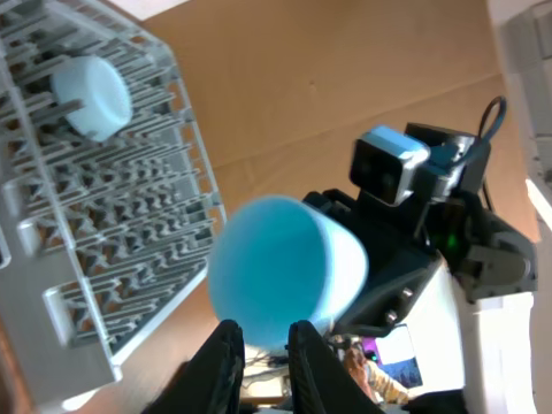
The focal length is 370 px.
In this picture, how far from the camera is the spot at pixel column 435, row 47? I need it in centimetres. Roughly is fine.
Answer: 86 centimetres
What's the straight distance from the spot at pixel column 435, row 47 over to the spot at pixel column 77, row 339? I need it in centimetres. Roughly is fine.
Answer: 90 centimetres
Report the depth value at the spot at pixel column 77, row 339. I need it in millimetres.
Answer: 364 millimetres
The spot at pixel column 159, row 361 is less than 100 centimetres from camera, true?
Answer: yes
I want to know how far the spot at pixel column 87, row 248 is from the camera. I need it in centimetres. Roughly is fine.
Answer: 49 centimetres
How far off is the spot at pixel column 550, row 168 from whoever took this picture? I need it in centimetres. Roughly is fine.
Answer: 308 centimetres
